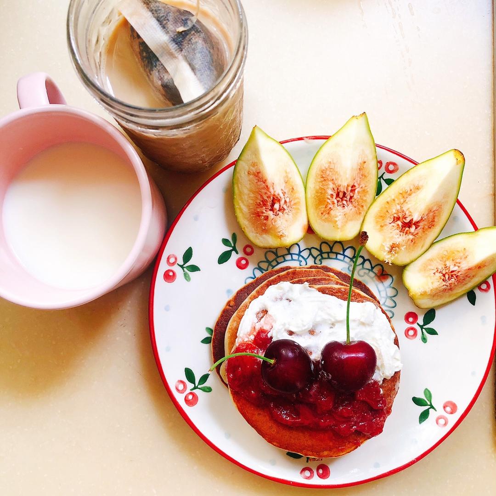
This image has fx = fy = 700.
- Is the white milk more than 4 cm in width? Reply YES or NO.
- YES
- distance from camera to the dark red cherry seen at column 348, row 364? Round it.
- Approximately 31 cm.
- Give your best guess for how wide the golden brown pancake seen at column 306, row 434 is. Round it.
- Something like 8 cm.
